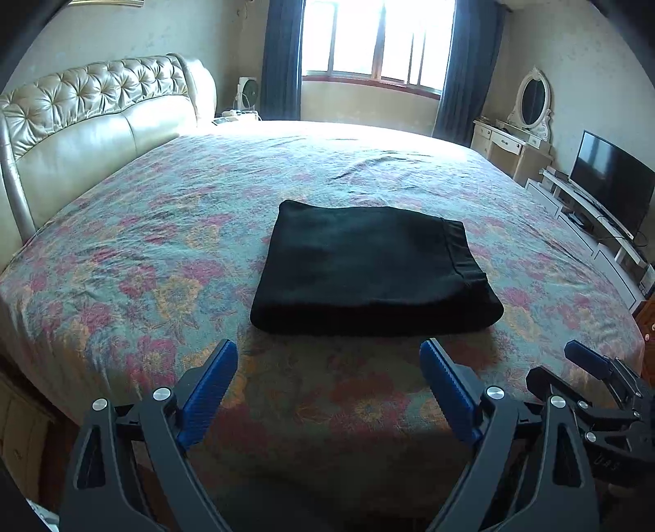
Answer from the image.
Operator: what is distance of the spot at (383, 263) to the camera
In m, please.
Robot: Roughly 0.304 m
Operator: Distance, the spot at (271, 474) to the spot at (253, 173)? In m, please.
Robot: Roughly 0.672 m
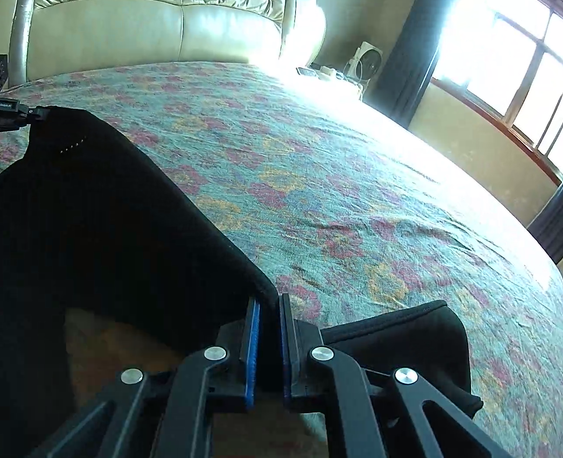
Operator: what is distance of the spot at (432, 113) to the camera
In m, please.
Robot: Roughly 2.252 m
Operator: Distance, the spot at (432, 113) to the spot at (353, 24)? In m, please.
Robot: Roughly 1.156 m
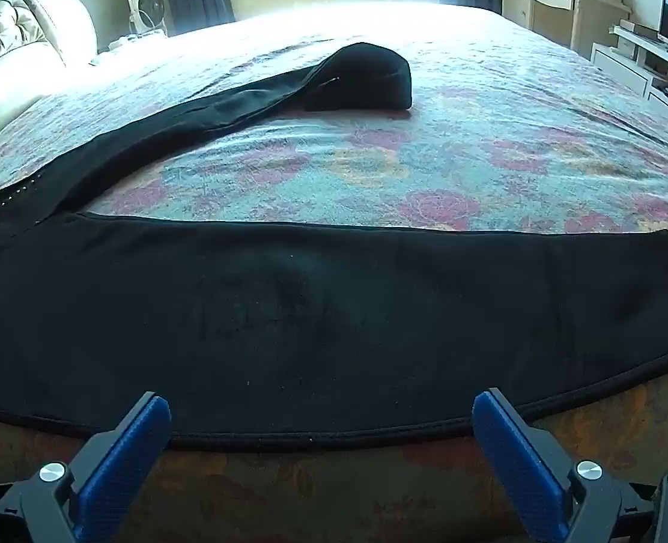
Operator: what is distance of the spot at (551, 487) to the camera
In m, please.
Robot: Roughly 0.061 m
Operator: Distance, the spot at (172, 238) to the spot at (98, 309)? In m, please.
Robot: Roughly 0.085 m
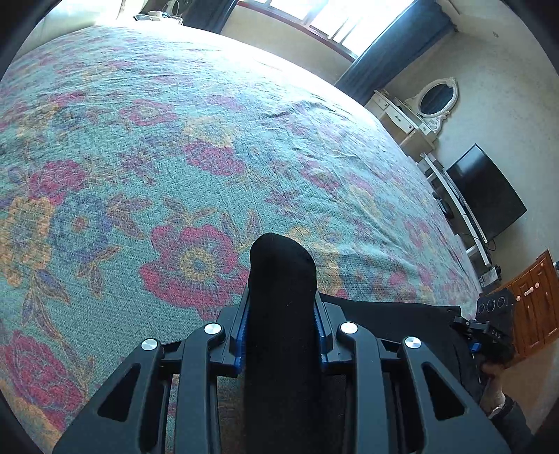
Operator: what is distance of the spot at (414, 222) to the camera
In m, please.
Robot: Roughly 0.437 m
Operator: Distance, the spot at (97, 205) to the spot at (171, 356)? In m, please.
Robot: Roughly 0.126 m
